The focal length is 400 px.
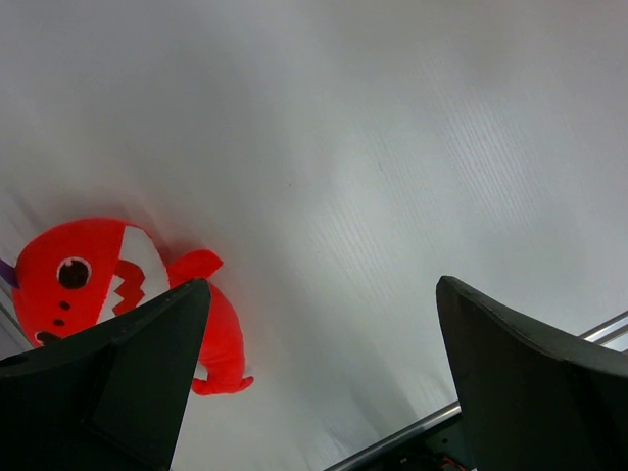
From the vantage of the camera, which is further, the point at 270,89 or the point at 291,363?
the point at 291,363

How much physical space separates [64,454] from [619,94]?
0.484m

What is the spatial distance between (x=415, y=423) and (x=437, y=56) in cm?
38.4

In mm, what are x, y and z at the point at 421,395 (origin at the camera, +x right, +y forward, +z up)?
(119, 438, -178)

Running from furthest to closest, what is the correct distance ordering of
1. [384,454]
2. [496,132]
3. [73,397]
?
1. [384,454]
2. [496,132]
3. [73,397]

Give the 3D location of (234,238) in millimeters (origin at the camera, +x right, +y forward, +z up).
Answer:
(-76, 380, -3)

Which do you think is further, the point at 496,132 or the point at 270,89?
the point at 496,132

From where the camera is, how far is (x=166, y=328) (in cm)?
11.1

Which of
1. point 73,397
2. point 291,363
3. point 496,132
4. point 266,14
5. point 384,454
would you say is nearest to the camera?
point 73,397

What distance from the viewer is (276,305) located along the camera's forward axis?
40.0 cm

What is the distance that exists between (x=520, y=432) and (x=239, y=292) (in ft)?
1.085

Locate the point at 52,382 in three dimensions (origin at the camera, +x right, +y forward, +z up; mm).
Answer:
(-43, 66, -24)

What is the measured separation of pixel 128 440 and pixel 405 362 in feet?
1.231

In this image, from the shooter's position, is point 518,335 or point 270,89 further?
point 270,89

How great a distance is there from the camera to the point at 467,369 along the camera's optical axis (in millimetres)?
117

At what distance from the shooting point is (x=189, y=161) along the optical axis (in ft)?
1.181

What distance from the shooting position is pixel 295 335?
0.409m

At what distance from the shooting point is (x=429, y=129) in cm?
36.8

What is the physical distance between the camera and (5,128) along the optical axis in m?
0.342

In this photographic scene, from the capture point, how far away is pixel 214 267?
36.1 centimetres

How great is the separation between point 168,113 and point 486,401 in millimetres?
335

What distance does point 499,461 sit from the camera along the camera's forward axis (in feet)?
0.314

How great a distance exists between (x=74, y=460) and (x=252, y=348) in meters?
0.344
